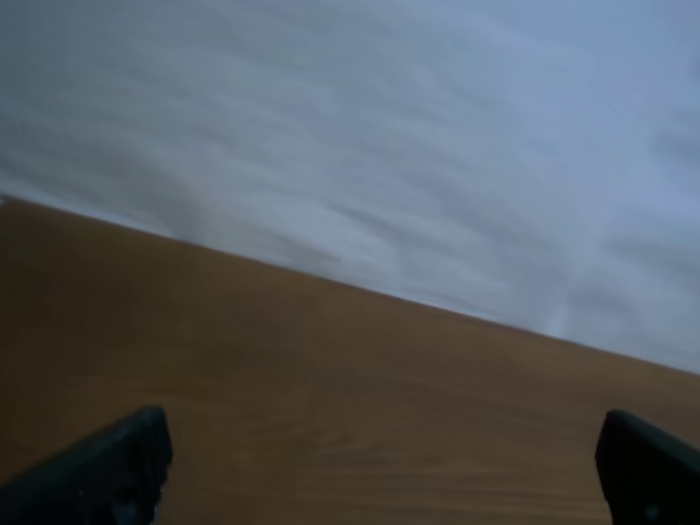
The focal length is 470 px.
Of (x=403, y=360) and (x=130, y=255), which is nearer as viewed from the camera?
(x=403, y=360)

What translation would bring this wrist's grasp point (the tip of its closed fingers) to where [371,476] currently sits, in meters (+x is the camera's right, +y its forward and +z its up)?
(0.013, 0.319, -0.153)

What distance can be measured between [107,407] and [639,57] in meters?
0.64

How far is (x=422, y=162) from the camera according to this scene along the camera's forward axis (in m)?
0.58

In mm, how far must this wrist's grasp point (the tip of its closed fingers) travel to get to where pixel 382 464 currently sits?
364

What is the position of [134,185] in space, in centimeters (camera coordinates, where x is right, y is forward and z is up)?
(-28.9, 65.4, 10.3)

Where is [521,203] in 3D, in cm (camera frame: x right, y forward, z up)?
(22.0, 59.2, 7.5)

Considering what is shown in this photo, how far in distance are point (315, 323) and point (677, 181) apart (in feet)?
1.56

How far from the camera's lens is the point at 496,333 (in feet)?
2.15

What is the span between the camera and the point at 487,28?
0.50 meters

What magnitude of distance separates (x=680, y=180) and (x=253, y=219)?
546 mm

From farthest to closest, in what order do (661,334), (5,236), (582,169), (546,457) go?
(661,334), (5,236), (582,169), (546,457)

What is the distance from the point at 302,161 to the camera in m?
0.60

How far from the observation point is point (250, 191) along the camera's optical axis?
636 mm

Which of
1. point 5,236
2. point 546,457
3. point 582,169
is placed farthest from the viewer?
point 5,236

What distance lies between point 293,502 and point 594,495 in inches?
11.44

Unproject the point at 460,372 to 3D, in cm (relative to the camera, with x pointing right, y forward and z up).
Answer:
(13.4, 56.4, -13.3)

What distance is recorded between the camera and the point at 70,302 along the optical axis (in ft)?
1.74

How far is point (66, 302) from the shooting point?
0.53 metres

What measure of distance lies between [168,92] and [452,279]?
0.44m

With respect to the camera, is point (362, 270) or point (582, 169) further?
point (362, 270)

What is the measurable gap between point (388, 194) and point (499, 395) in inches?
11.10

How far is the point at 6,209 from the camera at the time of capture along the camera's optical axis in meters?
0.66

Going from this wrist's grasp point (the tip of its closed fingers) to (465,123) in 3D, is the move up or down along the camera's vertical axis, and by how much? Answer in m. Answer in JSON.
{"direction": "up", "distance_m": 0.201}

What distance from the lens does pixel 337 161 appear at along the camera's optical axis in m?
0.60

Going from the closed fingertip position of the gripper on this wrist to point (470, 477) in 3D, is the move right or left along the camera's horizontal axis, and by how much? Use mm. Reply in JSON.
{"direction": "right", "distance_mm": 107}
